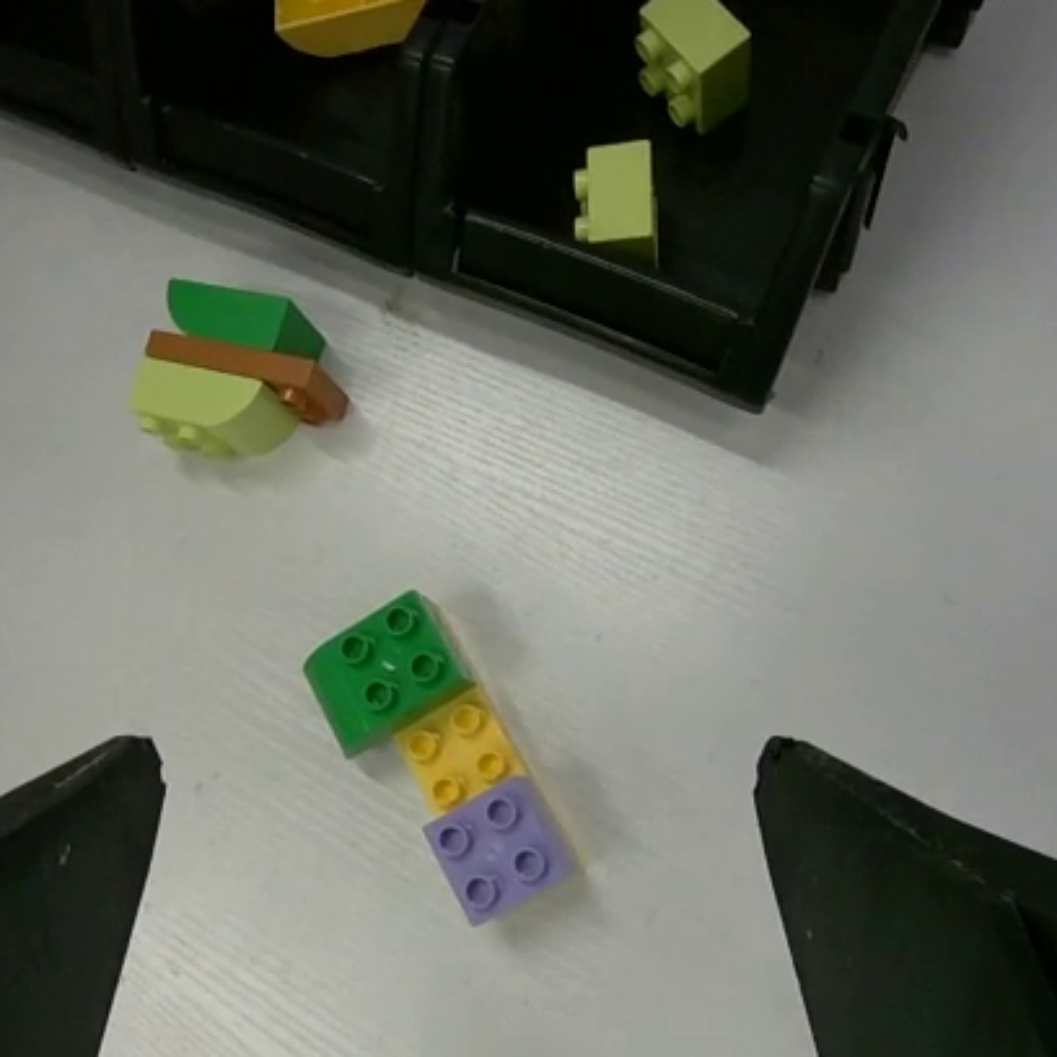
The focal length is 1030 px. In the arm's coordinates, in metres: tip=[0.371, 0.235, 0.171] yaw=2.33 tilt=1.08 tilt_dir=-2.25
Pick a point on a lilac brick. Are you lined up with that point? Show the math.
Lilac brick: pixel (498, 848)
Where the gripper would land if lowered straight down: (598, 798)
Gap right in the picture ≈ -0.025 m
Gap up in the picture ≈ -0.013 m
Picture right, in the arm's axes = (cos(yaw), sin(yaw)) = (cos(2.33), sin(2.33)) = (-0.688, 0.725)
Picture up, in the arm's axes = (-sin(yaw), cos(yaw)) = (-0.725, -0.688)
Move = gap right * picture right + gap up * picture up = -0.025 * (-0.688, 0.725) + (-0.013) * (-0.725, -0.688) = (0.027, -0.009) m
Goal = tip + move = (0.371, 0.235) + (0.027, -0.009) = (0.398, 0.226) m
Length of the move = sqrt(0.027^2 + (-0.009)^2) = 0.028 m
Lined up (within 0.02 m)? 0.028 >= 0.02, so no
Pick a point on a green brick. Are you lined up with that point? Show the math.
Green brick: pixel (389, 667)
Where the gripper would land if lowered straight down: (598, 798)
Gap right in the picture ≈ -0.057 m
Gap up in the picture ≈ 0.039 m
Picture right, in the arm's axes = (cos(yaw), sin(yaw)) = (cos(2.33), sin(2.33)) = (-0.688, 0.725)
Picture up, in the arm's axes = (-sin(yaw), cos(yaw)) = (-0.725, -0.688)
Move = gap right * picture right + gap up * picture up = -0.057 * (-0.688, 0.725) + 0.039 * (-0.725, -0.688) = (0.011, -0.068) m
Goal = tip + move = (0.371, 0.235) + (0.011, -0.068) = (0.382, 0.167) m
Length of the move = sqrt(0.011^2 + (-0.068)^2) = 0.069 m
Lined up (within 0.02 m)? 0.069 >= 0.02, so no
